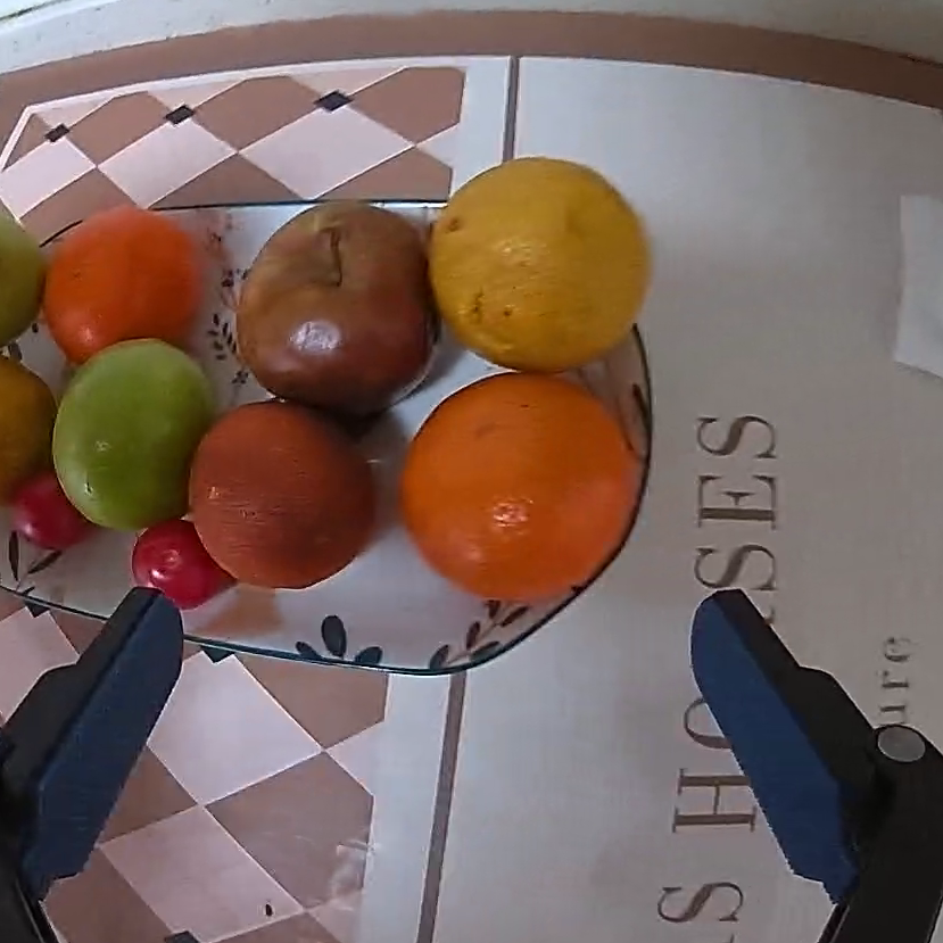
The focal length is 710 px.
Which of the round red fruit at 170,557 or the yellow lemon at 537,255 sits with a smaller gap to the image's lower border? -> the round red fruit
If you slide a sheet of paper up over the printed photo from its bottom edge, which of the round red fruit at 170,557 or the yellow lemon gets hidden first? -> the round red fruit
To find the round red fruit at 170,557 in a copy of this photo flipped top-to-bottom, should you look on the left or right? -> left
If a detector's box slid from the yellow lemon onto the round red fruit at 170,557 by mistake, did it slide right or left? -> left
